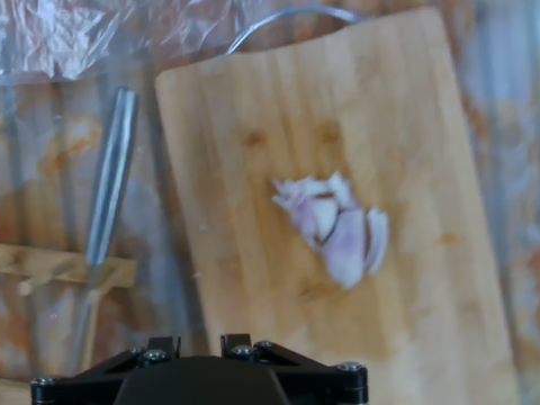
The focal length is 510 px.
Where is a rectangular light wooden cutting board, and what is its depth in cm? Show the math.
Position in the image: (323, 106)
Edge pixels: (195, 265), (480, 203)
Size in the image = √((480 - 195)² + (265 - 203)²) = 292 px
Physical size ≈ 23.5 cm
Depth = focal length · physical size / size in the image = 510 · 23.5 / 292 = 41.0 cm
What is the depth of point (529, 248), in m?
0.428
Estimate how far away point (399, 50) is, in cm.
40.7
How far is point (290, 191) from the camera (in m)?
0.404
